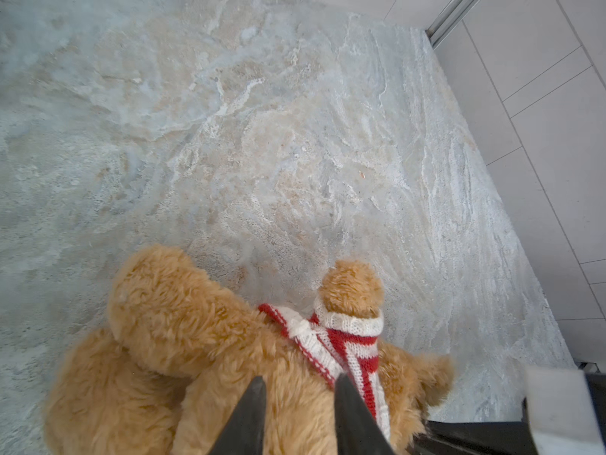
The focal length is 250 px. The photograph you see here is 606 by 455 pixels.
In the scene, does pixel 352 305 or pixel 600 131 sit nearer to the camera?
pixel 352 305

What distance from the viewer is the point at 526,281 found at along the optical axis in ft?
1.570

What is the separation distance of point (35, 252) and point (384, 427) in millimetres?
280

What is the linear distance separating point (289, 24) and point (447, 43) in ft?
1.446

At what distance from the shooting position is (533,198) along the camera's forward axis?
53.6 centimetres

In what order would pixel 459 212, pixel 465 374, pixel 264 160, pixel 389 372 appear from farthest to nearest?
pixel 459 212
pixel 465 374
pixel 264 160
pixel 389 372

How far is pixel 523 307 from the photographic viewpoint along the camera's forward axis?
1.475ft

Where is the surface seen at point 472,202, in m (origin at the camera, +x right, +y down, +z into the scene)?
(0.314, -0.042, 0.478)

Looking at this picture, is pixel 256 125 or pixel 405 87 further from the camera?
pixel 405 87

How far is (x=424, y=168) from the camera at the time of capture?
0.444 m

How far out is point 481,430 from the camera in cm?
15.8

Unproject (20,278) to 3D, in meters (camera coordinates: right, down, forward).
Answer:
(-0.210, 0.035, 0.182)

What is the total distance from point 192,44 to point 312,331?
0.342m

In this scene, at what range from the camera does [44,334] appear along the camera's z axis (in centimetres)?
17.8

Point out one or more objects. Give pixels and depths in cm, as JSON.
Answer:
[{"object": "sweater", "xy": [345, 346], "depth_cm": 15.6}, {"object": "bear", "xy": [184, 322], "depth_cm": 14.6}]

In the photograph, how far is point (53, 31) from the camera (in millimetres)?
251

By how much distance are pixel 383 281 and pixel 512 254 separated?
0.333m

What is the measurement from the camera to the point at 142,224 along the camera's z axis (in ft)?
0.751
